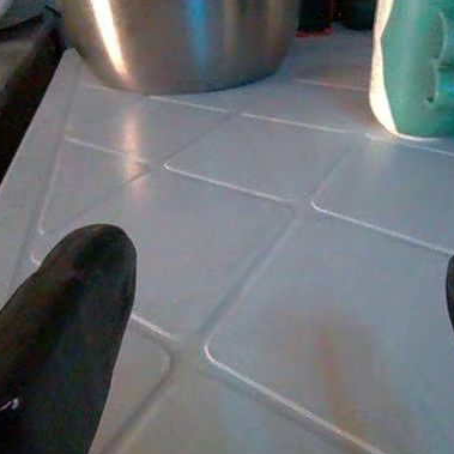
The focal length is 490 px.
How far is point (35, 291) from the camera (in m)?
0.073
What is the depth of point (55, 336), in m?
0.066
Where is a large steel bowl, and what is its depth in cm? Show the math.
Pixel: (162, 48)
Edge pixels: (68, 28), (298, 19)
Apparent span = sqrt((298 - 68)^2 + (28 - 19)^2) = 230 px
Physical span: about 19.9 cm
Depth = focal length * physical span / apparent span = 490 * 19.9 / 230 = 42.4 cm
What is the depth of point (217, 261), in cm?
21.1
